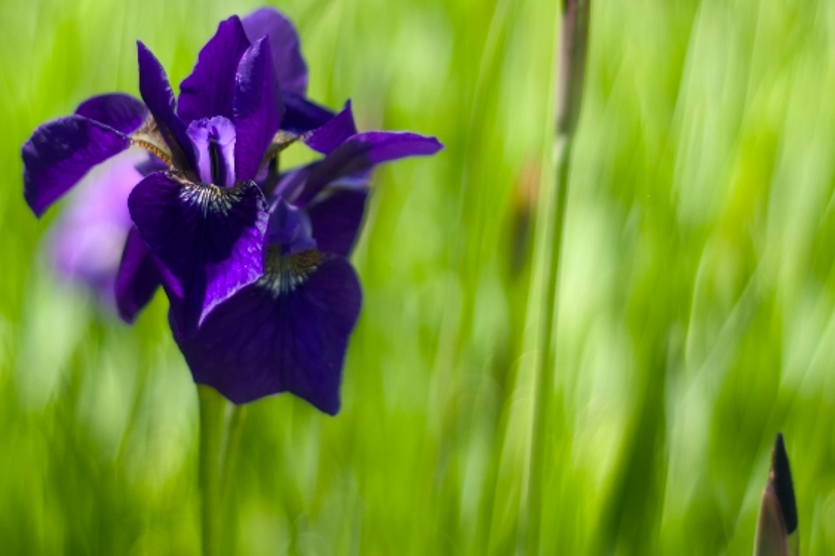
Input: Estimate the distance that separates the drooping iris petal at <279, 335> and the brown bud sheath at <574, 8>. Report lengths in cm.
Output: 10.6 centimeters
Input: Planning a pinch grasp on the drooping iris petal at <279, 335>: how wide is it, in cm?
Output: 3.9 centimeters
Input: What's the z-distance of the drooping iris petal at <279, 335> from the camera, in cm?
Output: 28.5 centimeters
